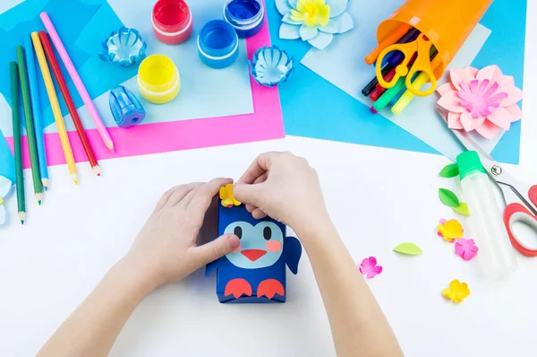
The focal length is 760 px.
Tell me the width of the red colored pencil located at <68, 101> in the real world. 0.6 cm.
Tell me the width of the white glue bottle located at <485, 218> in the real world. 3.5 cm.
Tell me the width of the green colored pencil located at <18, 141> in the real world. 0.6 cm.
What's the straight distance from the red colored pencil located at <68, 101> over to the white glue bottle located at <485, 218>? 46.8 cm.
